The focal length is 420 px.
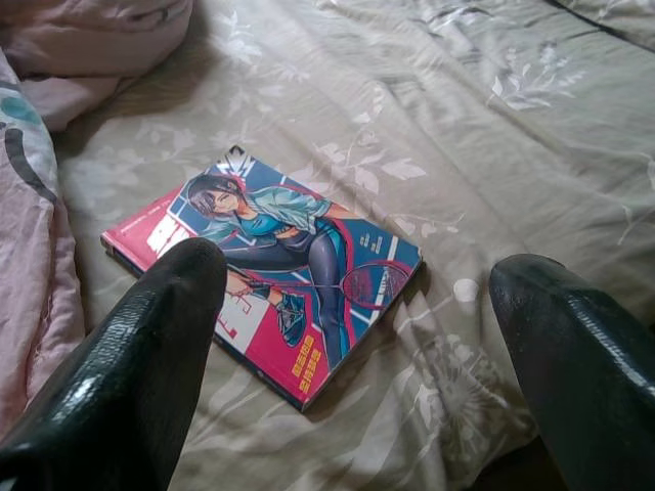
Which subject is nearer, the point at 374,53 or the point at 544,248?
the point at 544,248

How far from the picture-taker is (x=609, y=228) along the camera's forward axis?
14.71 inches

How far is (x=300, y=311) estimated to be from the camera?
281 millimetres

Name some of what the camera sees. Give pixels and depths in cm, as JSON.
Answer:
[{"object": "book", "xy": [280, 276], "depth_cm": 29.9}]

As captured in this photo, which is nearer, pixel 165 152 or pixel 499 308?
pixel 499 308

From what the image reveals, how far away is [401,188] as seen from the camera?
1.254 feet

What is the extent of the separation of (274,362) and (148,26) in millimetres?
397

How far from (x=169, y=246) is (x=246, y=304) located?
80 mm

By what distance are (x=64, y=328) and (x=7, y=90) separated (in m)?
0.212

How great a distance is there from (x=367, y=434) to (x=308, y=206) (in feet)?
0.601

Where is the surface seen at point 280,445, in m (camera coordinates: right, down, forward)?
(-0.028, 0.118, 0.238)

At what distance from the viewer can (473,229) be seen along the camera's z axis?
35.4cm

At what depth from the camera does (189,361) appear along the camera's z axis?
77 millimetres

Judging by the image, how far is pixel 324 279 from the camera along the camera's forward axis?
11.79 inches

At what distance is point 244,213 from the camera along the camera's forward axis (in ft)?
1.110

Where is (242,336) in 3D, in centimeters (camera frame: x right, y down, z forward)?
(-5.6, 6.0, 26.6)

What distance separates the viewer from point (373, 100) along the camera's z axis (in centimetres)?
47.4

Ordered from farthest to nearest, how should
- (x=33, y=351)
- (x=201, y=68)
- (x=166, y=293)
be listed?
(x=201, y=68)
(x=33, y=351)
(x=166, y=293)
